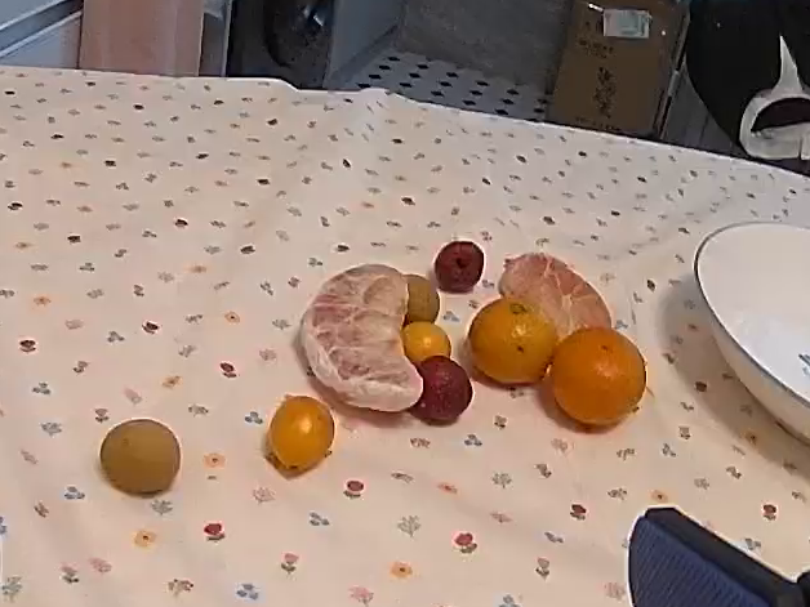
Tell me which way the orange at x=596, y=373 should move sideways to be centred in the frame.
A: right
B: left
B: left
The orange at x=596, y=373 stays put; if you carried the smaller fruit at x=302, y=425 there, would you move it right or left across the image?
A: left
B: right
B: right
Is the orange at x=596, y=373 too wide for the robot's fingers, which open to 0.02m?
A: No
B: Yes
B: Yes
